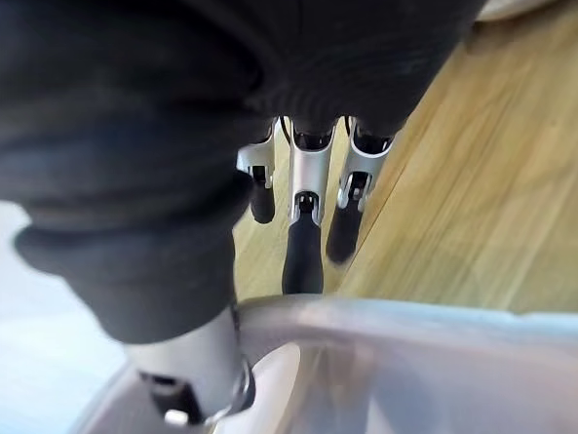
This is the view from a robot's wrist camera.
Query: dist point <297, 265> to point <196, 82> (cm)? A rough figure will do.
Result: Best guess: 11 cm.
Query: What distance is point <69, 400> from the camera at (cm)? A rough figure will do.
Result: The depth is 19 cm.
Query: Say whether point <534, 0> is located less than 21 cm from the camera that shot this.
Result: yes
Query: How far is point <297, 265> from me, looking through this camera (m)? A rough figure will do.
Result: Point <297, 265> sits about 0.14 m away.
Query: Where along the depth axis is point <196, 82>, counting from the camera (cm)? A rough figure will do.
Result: Depth: 5 cm.
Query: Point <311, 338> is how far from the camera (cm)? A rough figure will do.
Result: 13 cm, roughly.
